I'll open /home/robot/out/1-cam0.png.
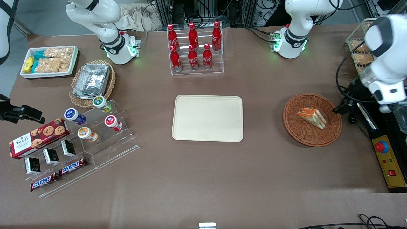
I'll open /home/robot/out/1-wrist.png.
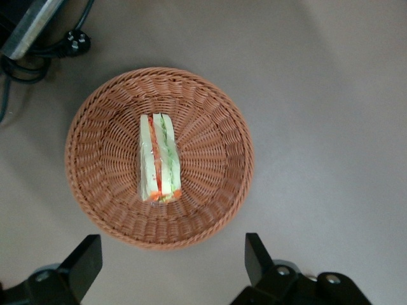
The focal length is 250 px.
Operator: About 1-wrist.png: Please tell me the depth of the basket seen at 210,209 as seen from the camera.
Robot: It's 43.2 cm away.
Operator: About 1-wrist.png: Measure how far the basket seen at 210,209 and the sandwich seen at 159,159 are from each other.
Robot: About 14.6 cm, straight-line.
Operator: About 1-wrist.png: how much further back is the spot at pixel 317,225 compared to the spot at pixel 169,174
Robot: Approximately 14.2 cm.
